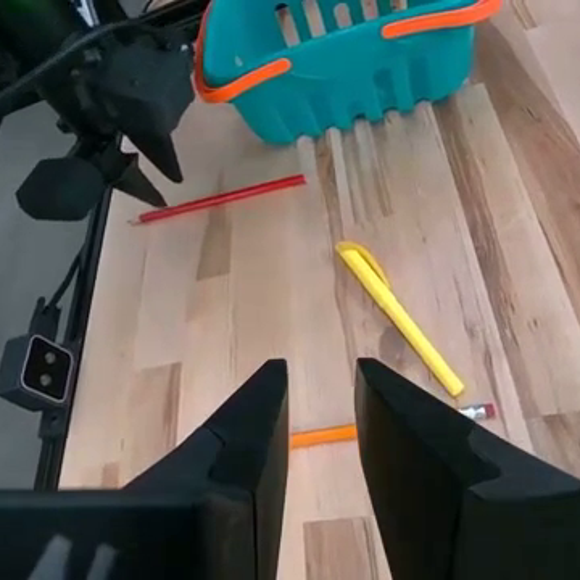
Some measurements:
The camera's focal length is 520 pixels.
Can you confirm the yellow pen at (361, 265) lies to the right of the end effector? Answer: Yes
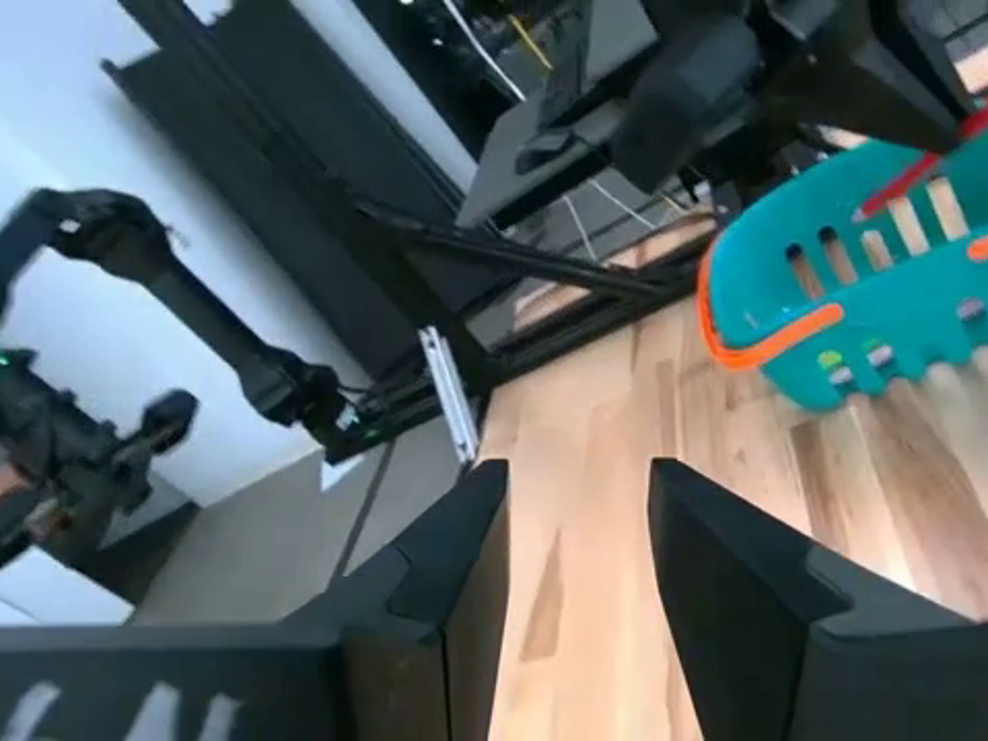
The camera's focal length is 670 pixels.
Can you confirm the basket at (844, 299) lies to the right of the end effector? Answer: Yes
